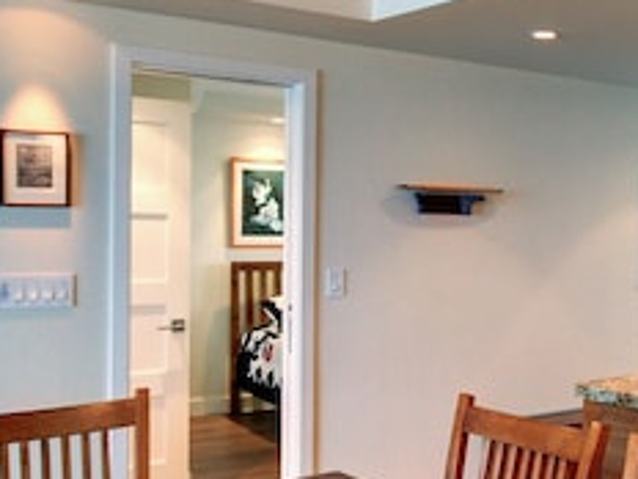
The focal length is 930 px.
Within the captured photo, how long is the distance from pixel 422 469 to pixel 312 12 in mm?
2116

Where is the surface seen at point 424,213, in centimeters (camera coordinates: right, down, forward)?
(50, -12, 435)

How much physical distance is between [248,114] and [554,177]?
2.84m

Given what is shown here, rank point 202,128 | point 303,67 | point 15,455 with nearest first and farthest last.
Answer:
point 15,455 < point 303,67 < point 202,128

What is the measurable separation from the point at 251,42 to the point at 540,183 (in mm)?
1686

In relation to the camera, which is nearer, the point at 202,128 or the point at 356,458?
the point at 356,458

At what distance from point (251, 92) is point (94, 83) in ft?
9.92

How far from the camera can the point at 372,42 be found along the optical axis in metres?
4.11

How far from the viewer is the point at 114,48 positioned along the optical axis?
365 cm

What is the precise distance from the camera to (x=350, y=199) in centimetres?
417

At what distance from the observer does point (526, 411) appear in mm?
4680

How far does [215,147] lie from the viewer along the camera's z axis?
6.90 meters

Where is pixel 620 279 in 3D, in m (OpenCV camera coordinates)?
(1.68, 0.23, 5.00)

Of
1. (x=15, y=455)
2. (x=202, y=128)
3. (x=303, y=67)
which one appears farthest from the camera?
(x=202, y=128)

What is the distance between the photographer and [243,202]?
271 inches

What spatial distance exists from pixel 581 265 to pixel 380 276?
126 cm

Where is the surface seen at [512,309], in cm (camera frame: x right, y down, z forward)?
(98, 36, 463)

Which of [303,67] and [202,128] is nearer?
[303,67]

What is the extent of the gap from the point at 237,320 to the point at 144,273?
2.38 metres

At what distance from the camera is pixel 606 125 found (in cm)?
490

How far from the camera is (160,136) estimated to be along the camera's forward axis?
15.0 feet

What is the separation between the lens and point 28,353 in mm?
3547
